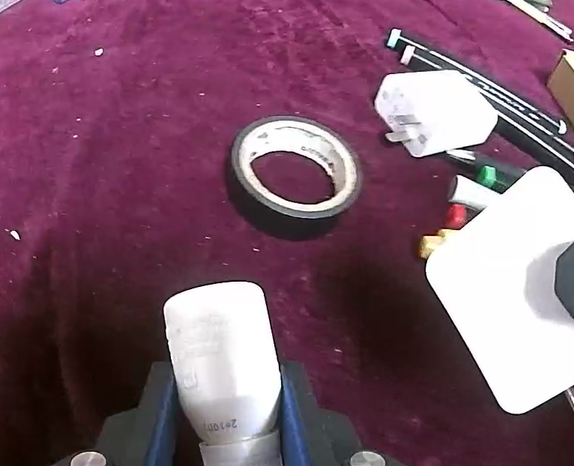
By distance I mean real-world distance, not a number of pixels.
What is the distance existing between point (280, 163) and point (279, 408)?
13.8cm

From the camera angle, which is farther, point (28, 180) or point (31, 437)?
point (28, 180)

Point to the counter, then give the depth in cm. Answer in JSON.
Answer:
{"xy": [115, 123], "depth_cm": 21.2}

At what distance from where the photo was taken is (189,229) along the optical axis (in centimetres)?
19.0

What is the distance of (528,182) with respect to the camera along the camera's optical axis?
0.103 meters

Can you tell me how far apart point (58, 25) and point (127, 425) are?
26.1 centimetres

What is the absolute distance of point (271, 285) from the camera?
0.610ft

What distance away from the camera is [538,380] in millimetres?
99

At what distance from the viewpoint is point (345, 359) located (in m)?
0.176

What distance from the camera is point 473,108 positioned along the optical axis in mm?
245

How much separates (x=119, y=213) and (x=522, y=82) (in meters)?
0.331

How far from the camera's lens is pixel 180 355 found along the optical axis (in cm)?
10.6

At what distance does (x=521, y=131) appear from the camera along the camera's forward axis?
27.3 cm

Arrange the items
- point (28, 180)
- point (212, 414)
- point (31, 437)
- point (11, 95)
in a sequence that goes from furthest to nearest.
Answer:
point (11, 95) → point (28, 180) → point (31, 437) → point (212, 414)

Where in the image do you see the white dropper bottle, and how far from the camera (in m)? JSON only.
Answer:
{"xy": [223, 362], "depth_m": 0.103}

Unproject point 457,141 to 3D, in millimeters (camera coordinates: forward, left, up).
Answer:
(248, -98, 52)

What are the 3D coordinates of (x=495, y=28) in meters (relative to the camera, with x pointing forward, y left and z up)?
(0.385, -0.207, 0.196)

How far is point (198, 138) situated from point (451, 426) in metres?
0.174
